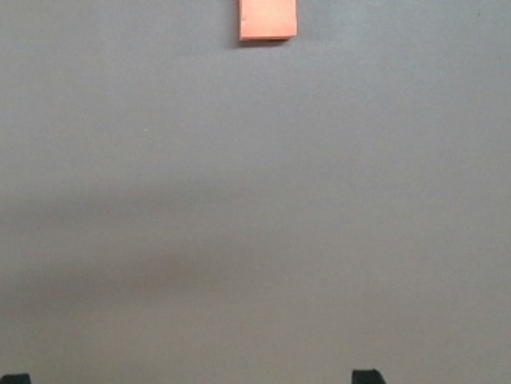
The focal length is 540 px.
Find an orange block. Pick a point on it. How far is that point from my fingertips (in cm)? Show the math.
Where the fingertips would meet: pixel (193, 379), depth ~ 16.4 cm
Orange block: pixel (268, 7), depth ~ 58.2 cm
Forward = object depth - fingertip depth = 58.2 - 16.4 = 41.8 cm
Right of the fingertips ~ 5.3 cm
Down from the fingertips ~ -24.7 cm
Total distance = sqrt(forward**2 + right**2 + down**2) = sqrt(41.8**2 + 5.3**2 + (-24.7)**2) = 48.8 cm
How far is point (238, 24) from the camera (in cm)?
63.4
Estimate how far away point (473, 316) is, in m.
0.69
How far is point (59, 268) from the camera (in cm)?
68.9
